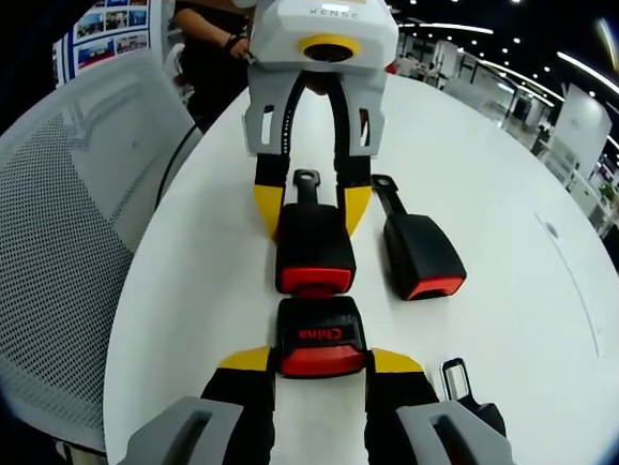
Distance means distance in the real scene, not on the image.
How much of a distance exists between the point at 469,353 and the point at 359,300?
10.2 cm

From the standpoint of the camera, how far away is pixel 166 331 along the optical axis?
0.127 m

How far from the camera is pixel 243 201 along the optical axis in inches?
8.69

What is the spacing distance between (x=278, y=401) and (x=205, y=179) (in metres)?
0.239

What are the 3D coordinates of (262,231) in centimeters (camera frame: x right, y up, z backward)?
(-4.1, 0.1, -19.6)

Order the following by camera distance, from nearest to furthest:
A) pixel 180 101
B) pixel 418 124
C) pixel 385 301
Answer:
pixel 385 301 → pixel 180 101 → pixel 418 124

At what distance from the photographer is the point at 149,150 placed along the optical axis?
0.909ft

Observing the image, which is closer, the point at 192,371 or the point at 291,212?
the point at 192,371

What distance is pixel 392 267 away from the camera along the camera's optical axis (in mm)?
172

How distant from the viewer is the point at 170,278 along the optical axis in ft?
0.515

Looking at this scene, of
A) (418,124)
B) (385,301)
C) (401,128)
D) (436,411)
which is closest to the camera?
(436,411)

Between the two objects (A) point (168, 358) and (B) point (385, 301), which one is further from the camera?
(B) point (385, 301)

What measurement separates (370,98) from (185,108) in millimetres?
316

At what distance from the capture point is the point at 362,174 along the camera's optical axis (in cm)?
16.2

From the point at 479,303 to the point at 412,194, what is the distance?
0.483 feet

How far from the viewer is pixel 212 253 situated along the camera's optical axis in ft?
0.580

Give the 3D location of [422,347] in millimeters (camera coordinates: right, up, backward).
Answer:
(79, -80, -131)

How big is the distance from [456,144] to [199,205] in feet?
1.658

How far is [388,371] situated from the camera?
0.077 meters

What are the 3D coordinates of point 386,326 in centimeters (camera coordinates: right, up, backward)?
(5.3, -6.5, -14.3)

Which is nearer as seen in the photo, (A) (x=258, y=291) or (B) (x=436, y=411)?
(B) (x=436, y=411)

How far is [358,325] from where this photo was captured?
117 millimetres
